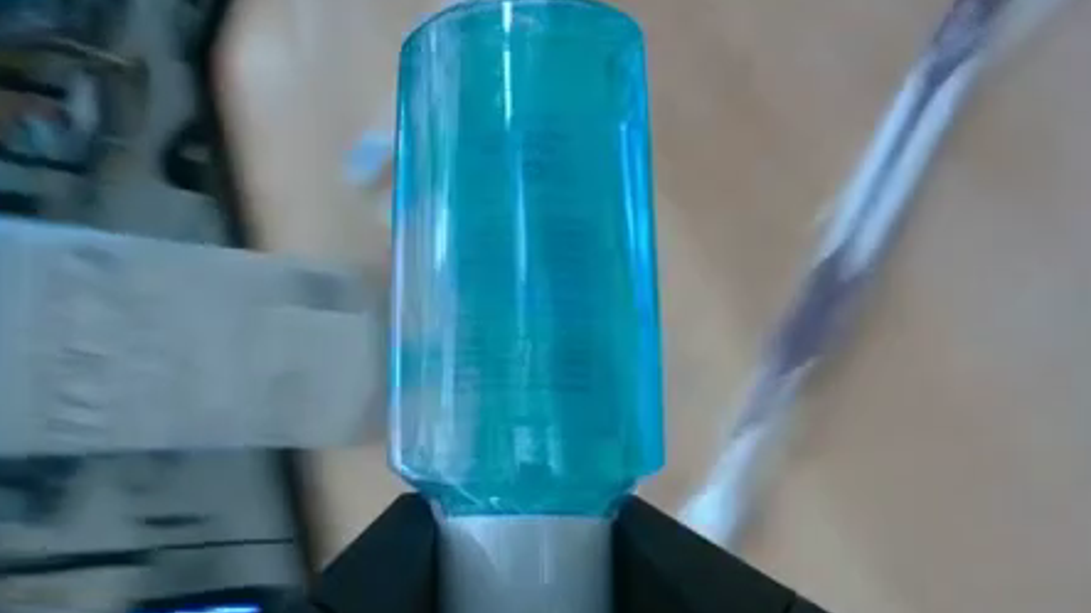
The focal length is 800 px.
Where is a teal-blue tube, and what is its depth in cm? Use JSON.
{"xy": [525, 299], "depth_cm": 9.6}
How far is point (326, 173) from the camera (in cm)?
50.0
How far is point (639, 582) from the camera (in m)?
0.087
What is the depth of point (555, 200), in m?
0.100
